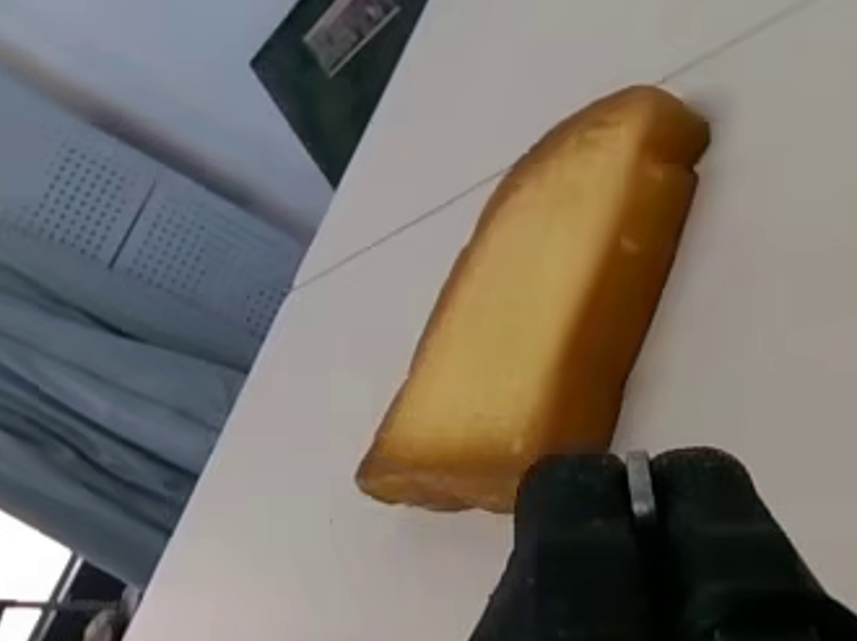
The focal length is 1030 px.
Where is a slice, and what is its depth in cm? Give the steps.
Position in the image: (546, 307)
Opposite edges: (460, 508), (656, 89)
Apparent size = √((656 - 460)² + (508 - 89)²) = 463 px
Physical size ≈ 13.9 cm
Depth = focal length × physical size / apparent size = 1030 × 13.9 / 463 = 30.9 cm
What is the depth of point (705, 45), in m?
0.339
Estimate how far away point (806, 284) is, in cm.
23.4
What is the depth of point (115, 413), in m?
1.406
